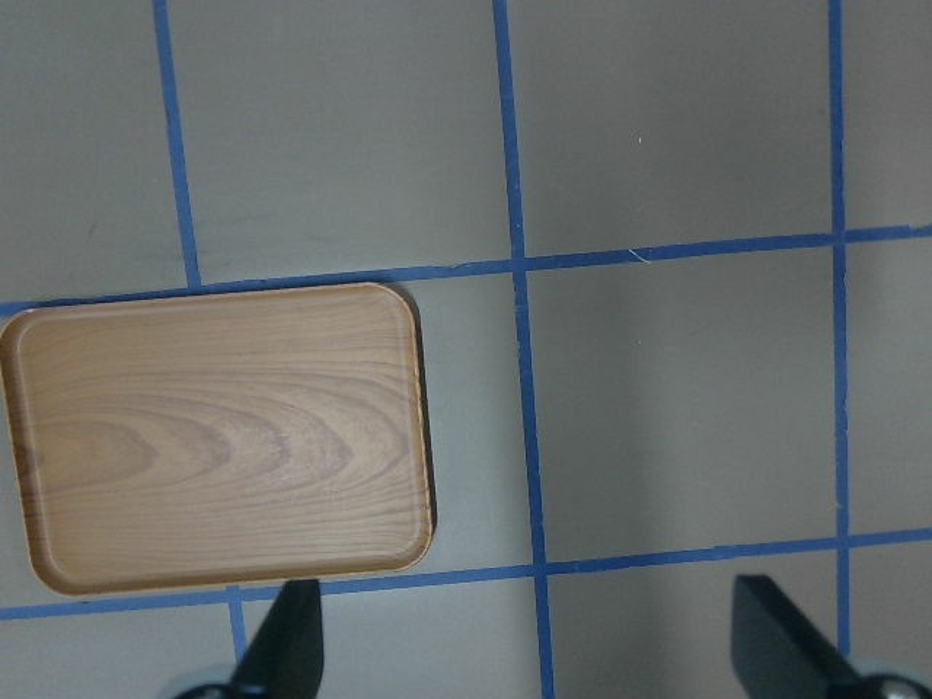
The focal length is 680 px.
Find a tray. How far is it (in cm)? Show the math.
Location: (220, 437)
Endpoints: (14, 456), (428, 424)
Apparent span = sqrt((428 - 14)^2 + (456 - 424)^2) = 415 px
Real span: about 31.6 cm
Depth = focal length * real span / apparent span = 680 * 31.6 / 415 = 51.8 cm
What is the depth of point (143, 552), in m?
0.53
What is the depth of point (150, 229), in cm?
50.0
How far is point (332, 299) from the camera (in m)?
0.51
